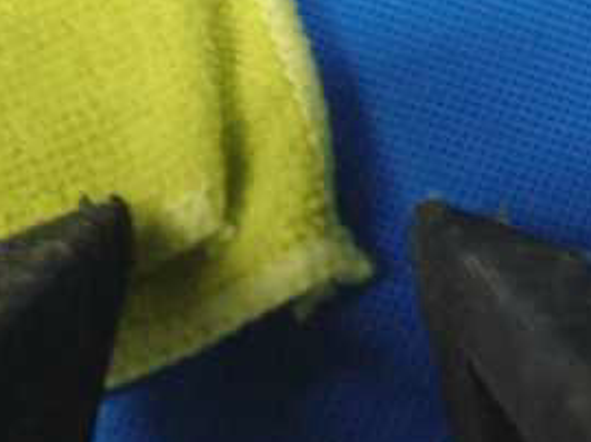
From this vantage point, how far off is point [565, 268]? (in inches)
Its depth is about 4.9 inches.

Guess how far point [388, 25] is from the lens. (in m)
Roughly 0.191 meters.

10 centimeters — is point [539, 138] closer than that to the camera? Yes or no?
no

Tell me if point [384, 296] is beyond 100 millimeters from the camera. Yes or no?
yes

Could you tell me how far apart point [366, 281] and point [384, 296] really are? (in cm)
Around 0.3 centimeters.

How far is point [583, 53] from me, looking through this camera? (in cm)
It's roughly 19.0 centimeters from the lens.

